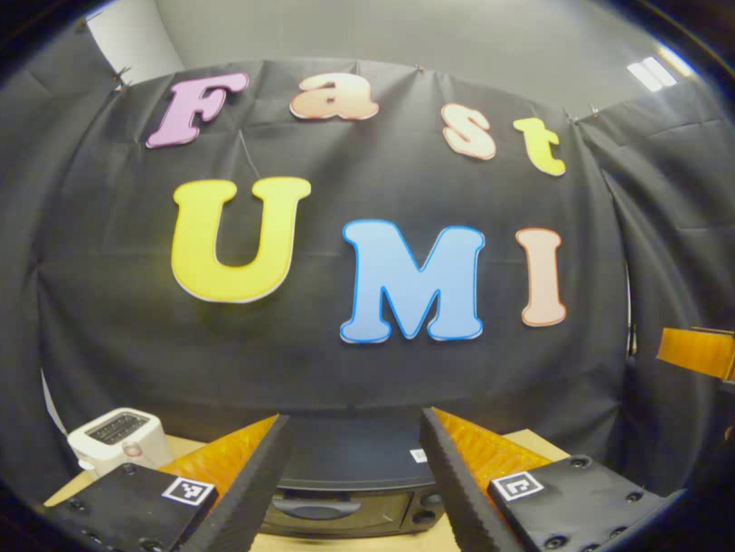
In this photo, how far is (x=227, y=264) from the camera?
609 millimetres

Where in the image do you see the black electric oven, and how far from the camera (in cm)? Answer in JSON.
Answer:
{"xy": [349, 498], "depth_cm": 27.8}

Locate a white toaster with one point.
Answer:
(123, 438)

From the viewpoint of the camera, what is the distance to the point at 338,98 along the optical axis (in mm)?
697

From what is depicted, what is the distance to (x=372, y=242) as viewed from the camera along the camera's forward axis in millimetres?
669

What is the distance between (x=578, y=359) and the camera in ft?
2.378

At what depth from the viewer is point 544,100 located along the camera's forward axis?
81.3 centimetres

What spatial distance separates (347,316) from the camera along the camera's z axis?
25.43 inches

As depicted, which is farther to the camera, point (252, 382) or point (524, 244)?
point (524, 244)

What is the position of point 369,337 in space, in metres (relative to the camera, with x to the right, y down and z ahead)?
(0.005, 0.162, 0.651)

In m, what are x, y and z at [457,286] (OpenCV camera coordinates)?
(0.222, 0.028, 0.692)

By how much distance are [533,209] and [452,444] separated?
2.827 feet

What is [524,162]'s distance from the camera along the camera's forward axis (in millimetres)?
764

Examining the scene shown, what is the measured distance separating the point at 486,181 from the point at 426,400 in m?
0.688

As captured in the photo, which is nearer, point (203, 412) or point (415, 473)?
point (415, 473)

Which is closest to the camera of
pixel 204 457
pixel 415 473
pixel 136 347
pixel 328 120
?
pixel 204 457

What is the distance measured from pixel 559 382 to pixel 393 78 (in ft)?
3.986

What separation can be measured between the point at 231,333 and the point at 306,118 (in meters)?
0.669

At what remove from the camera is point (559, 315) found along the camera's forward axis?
0.732m
